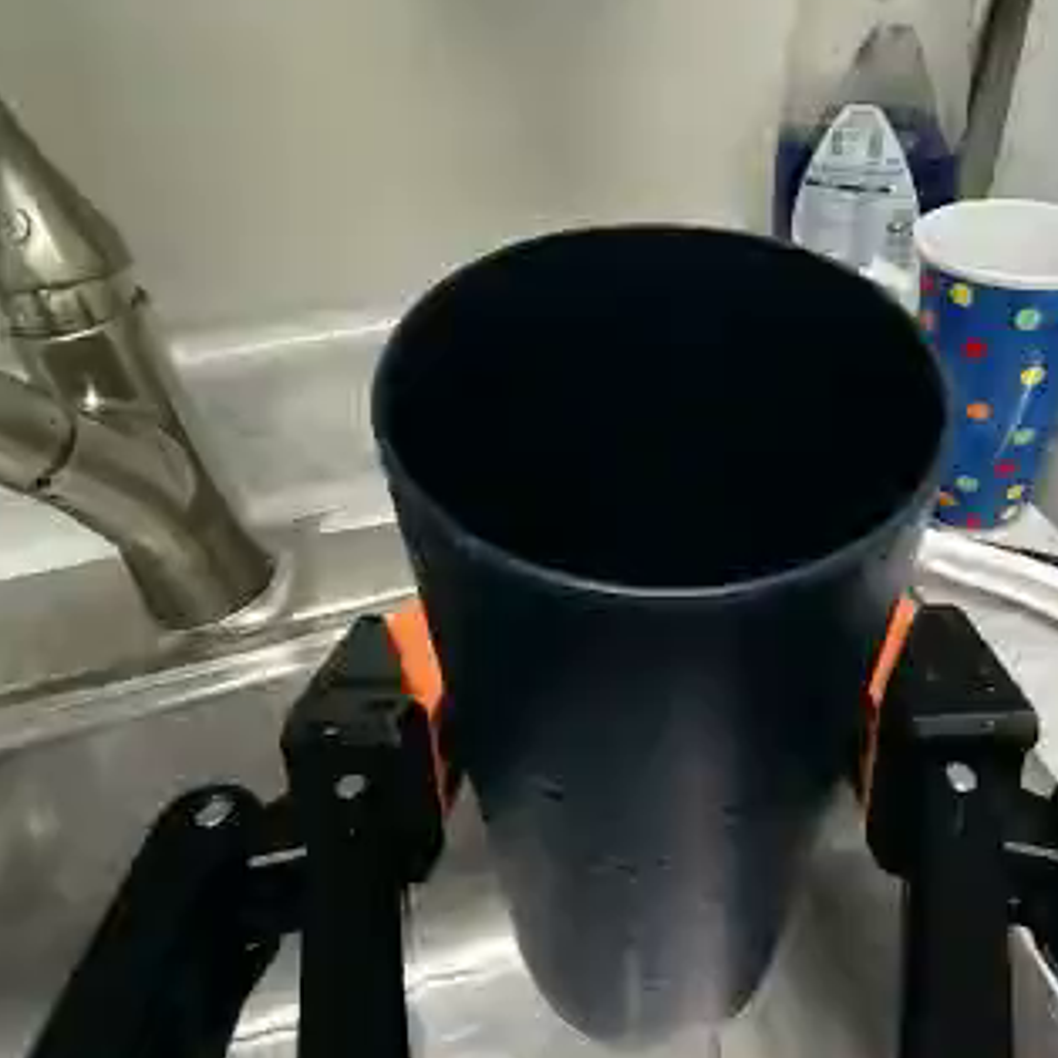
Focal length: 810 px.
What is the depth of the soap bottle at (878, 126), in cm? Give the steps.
True size: about 8.5 cm
Edge pixels: (783, 114), (960, 137)
Apparent size = sqrt((960 - 783)^2 + (137 - 114)^2) = 178 px
Depth = focal length * true size / apparent size = 810 * 8.5 / 178 = 38.7 cm
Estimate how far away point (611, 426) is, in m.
0.159
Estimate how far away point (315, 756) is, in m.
0.120
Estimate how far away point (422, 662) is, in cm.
13.8
